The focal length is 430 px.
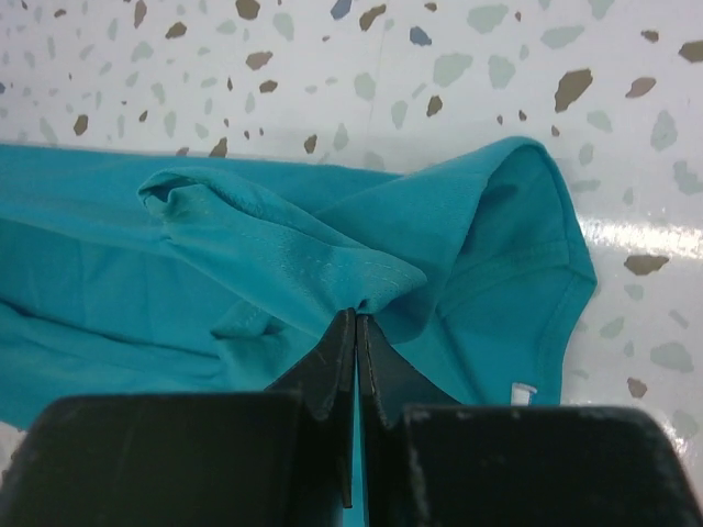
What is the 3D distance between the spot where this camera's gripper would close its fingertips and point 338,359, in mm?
51

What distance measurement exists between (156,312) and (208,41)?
0.20 metres

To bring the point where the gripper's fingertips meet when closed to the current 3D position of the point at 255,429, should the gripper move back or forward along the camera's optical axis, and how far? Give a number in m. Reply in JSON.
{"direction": "back", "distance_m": 0.117}

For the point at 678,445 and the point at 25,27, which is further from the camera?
the point at 25,27

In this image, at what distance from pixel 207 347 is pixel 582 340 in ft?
0.80

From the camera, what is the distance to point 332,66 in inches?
10.79

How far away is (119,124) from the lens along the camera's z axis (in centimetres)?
33.7

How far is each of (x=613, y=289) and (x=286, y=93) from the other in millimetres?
231

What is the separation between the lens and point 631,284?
0.733 feet

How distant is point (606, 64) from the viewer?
0.22 meters

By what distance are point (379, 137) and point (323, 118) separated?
1.61 inches

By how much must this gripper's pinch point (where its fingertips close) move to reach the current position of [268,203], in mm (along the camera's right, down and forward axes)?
(-36, -45, 29)

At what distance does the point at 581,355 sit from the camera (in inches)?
9.16

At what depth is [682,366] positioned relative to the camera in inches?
8.55

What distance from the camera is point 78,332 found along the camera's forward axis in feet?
1.15

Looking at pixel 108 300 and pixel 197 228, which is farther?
pixel 108 300

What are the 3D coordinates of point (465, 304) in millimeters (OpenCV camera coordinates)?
(60, 20, 246)

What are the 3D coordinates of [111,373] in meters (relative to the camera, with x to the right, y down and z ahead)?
(-0.195, 0.081, 0.335)

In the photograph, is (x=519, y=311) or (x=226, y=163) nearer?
(x=519, y=311)

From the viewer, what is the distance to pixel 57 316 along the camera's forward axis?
0.36 metres

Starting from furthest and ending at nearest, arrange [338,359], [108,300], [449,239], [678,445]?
[108,300] > [678,445] > [449,239] > [338,359]

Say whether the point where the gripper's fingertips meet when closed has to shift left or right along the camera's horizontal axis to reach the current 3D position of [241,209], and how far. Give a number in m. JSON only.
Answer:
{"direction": "left", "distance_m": 0.048}

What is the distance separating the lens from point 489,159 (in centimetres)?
19.7

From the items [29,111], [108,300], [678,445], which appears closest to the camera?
[678,445]

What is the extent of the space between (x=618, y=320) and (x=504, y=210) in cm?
8.4

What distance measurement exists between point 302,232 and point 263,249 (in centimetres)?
1.7

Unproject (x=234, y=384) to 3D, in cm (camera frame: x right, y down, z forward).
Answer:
(-8.3, 7.5, 28.4)
